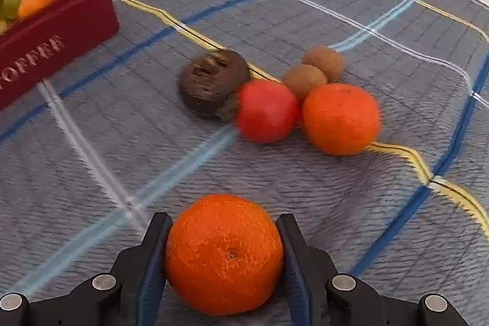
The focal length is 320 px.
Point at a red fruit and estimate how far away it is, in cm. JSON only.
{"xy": [268, 106], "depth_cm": 14.3}
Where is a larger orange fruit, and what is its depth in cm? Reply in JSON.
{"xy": [225, 251], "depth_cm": 9.1}
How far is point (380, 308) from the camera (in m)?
0.064
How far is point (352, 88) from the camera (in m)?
0.143
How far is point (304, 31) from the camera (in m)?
0.225
